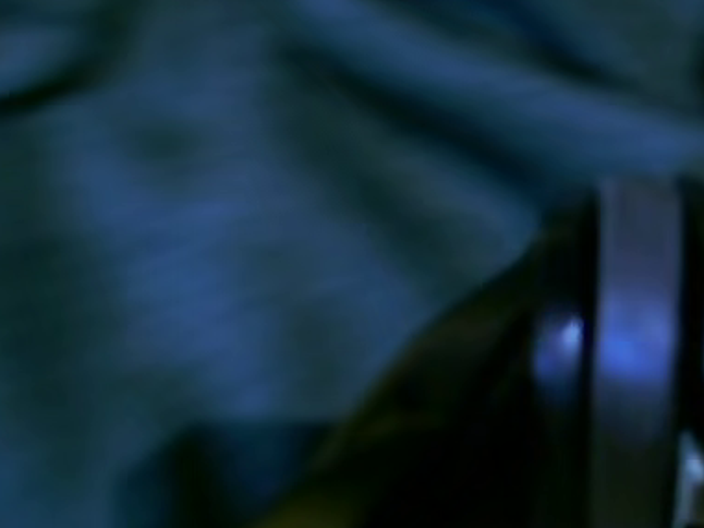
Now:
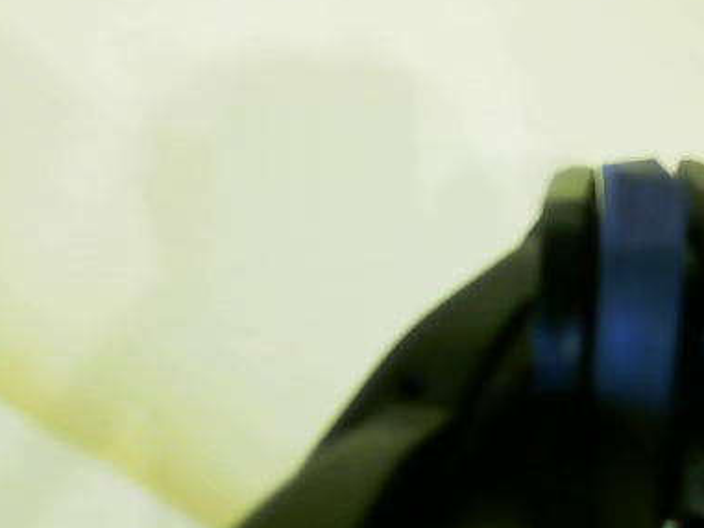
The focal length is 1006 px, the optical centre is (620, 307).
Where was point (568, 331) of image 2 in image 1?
on the gripper
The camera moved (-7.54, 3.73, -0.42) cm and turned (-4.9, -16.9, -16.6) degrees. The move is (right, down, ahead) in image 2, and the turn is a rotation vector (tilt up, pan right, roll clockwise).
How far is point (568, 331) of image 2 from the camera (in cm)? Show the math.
Match in image 1: it moves with the camera, so can't triangulate
Depth by eye ≈ 10.0 cm
